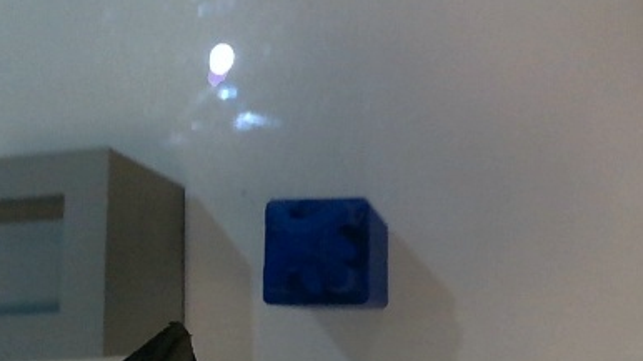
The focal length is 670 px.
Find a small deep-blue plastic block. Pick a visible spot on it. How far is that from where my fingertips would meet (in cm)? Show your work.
Where the fingertips would meet: at (462, 353), depth: about 10.0 cm
Small deep-blue plastic block: at (323, 250), depth: about 27.8 cm
Forward = object depth - fingertip depth = 27.8 - 10.0 = 17.8 cm
Right of the fingertips: about -4.4 cm
Down from the fingertips: about -0.3 cm
Distance = sqrt(forward^2 + right^2 + down^2) = sqrt(17.8^2 + (-4.4)^2 + (-0.3)^2) = 18.3 cm
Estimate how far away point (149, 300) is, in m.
0.311
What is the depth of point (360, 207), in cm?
28.5
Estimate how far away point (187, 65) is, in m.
0.389
